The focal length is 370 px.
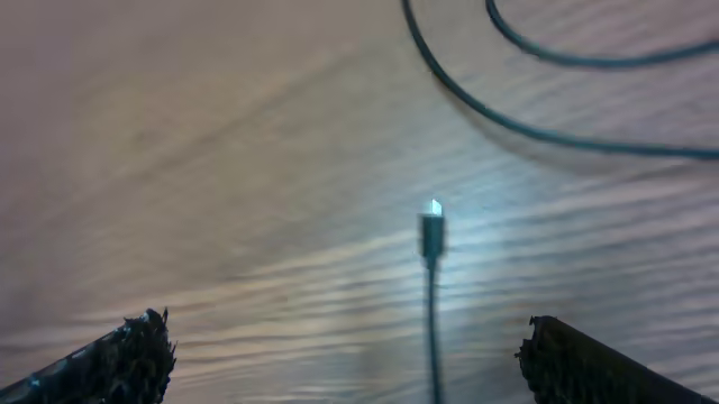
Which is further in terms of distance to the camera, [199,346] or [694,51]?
[199,346]

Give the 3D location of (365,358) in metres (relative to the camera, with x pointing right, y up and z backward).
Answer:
(0.005, -0.083, -0.191)

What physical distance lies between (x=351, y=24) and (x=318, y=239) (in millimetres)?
145

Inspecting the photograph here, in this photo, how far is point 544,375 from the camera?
0.295 ft

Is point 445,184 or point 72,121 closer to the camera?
point 445,184

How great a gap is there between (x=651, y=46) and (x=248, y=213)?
23.9cm

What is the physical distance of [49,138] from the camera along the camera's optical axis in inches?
12.45

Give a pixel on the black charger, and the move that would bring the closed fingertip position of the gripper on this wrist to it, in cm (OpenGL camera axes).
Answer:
(433, 238), offset (4.1, 1.5, -9.8)

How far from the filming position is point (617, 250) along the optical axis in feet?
0.545

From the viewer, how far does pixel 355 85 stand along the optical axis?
0.231 m

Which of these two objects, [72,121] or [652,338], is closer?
[652,338]

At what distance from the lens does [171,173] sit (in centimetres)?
26.2

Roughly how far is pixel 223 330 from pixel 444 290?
0.441 feet

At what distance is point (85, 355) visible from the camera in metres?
0.067

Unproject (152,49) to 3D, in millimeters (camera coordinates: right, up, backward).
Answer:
(-170, 125, -301)

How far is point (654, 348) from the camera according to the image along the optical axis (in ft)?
0.506

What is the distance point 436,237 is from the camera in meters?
0.192

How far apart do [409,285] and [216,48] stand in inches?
8.95
